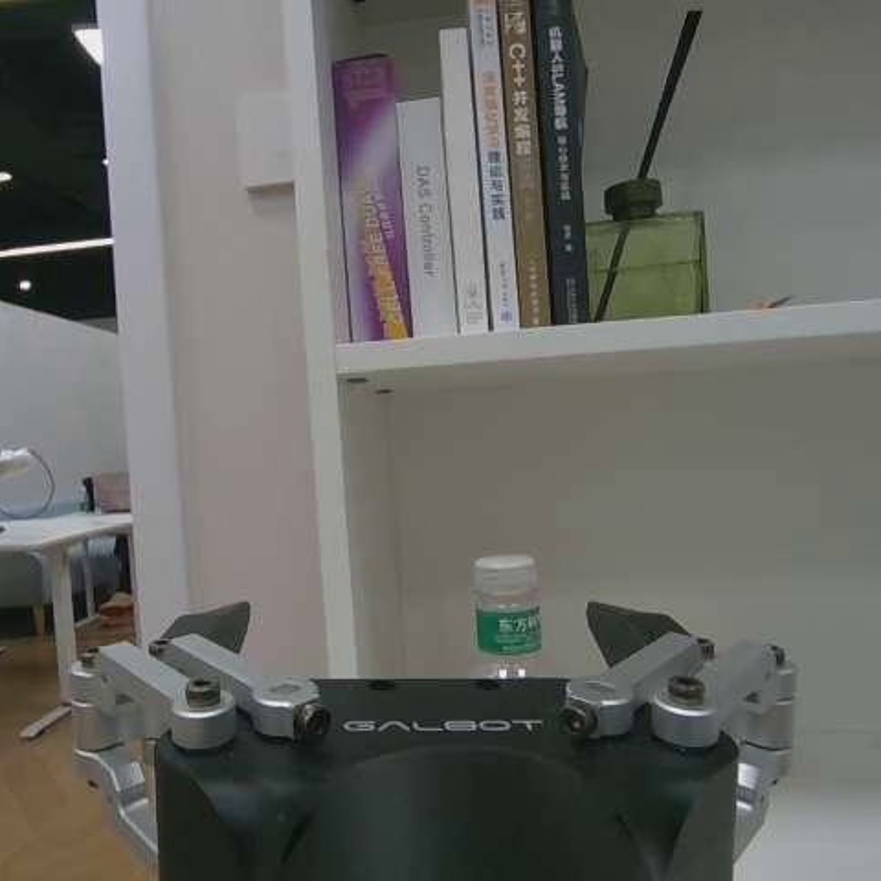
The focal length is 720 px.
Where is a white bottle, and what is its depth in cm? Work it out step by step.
Position in the image: (509, 632)
Endpoints: (476, 616), (538, 616)
Size in the image = 538 − 476 = 62 px
Physical size ≈ 3.9 cm
Distance from the camera = focal length × physical size / size in the image = 720 × 3.9 / 62 = 45.3 cm
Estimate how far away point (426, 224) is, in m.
0.488
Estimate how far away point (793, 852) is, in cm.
46.6
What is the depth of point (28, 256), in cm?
648.4
